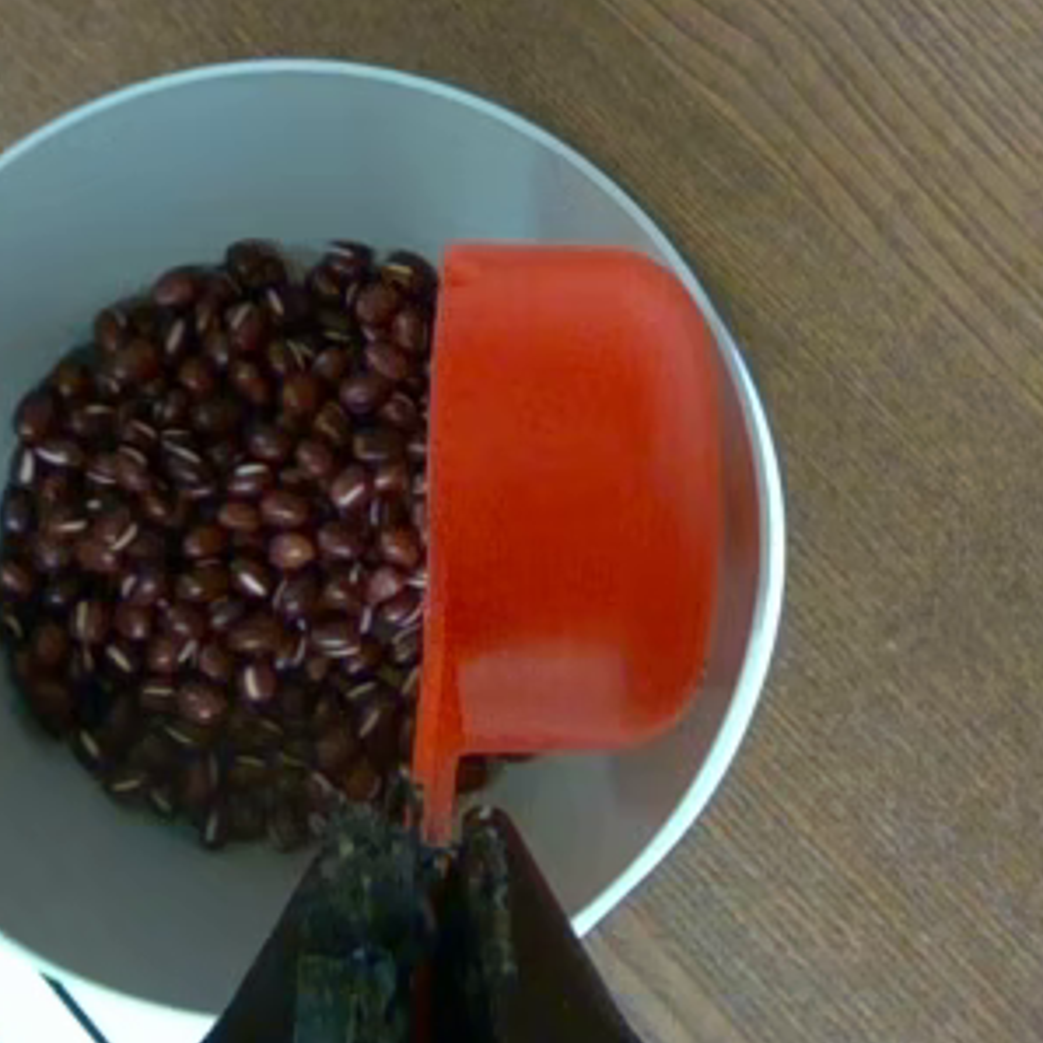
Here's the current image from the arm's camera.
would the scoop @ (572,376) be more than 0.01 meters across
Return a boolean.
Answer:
true
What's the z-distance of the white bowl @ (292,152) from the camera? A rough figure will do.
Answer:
6 inches
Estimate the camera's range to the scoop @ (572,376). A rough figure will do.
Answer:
4 inches
